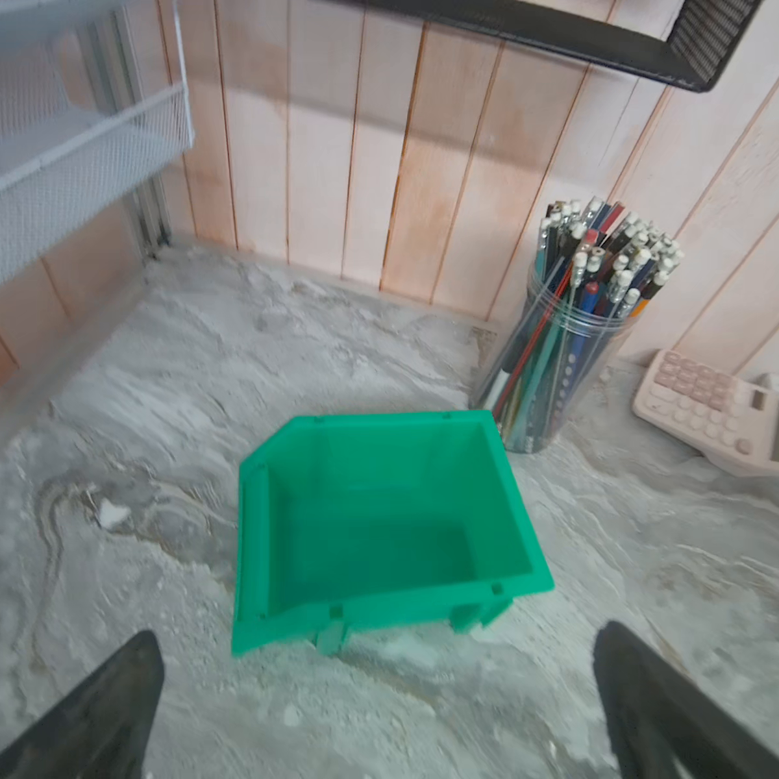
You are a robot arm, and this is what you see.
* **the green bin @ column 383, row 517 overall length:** 18.4 centimeters.
